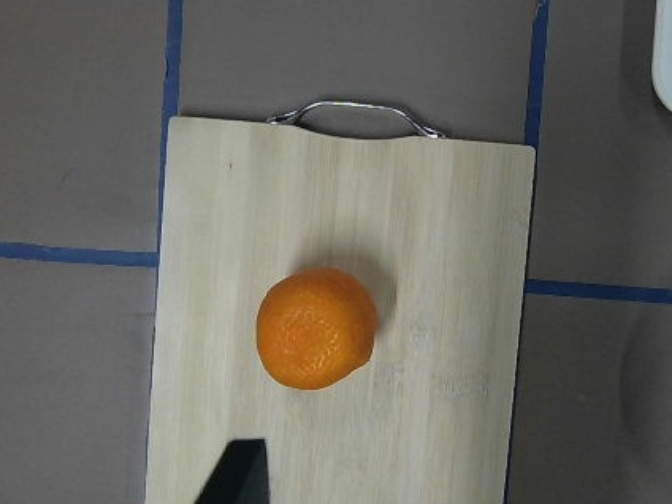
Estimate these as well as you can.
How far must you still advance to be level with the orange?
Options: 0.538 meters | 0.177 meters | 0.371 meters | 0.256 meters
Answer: 0.256 meters
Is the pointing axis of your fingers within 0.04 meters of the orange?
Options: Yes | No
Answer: No
